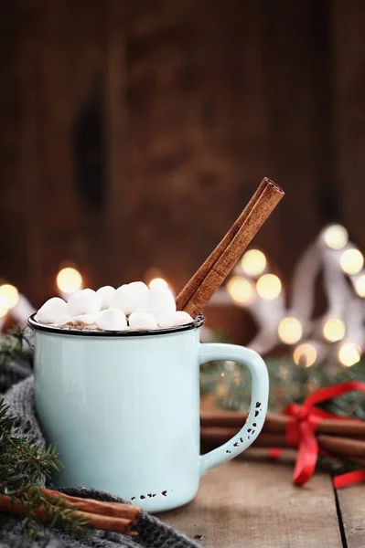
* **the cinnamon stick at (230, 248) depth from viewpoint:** 59 centimeters
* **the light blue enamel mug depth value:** 56 centimeters
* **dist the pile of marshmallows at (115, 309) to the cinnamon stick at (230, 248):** 7 centimeters
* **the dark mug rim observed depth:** 55 centimeters
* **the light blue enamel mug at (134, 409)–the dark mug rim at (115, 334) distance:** 4 centimeters
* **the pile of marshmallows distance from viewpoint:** 56 centimeters
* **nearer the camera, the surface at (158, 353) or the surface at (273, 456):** The surface at (158, 353)
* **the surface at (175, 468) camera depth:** 57 centimeters
